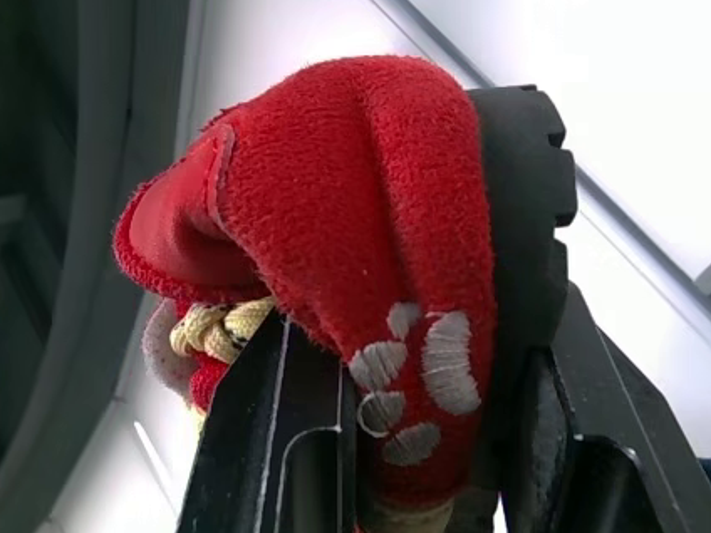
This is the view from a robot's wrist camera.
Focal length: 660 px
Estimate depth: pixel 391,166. around 2.6 inches
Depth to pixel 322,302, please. around 2.6 inches
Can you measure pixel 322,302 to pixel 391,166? around 0.6 inches
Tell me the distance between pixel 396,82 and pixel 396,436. around 1.5 inches
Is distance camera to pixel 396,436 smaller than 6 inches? yes
